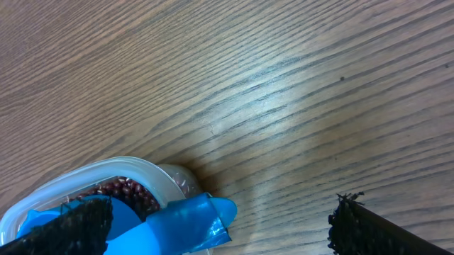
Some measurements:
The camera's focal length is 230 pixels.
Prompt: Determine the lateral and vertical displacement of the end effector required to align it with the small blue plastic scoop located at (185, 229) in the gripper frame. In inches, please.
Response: 0.8 in left / 0.9 in down

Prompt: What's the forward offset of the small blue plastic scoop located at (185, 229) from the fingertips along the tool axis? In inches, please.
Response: Around 0.4 in

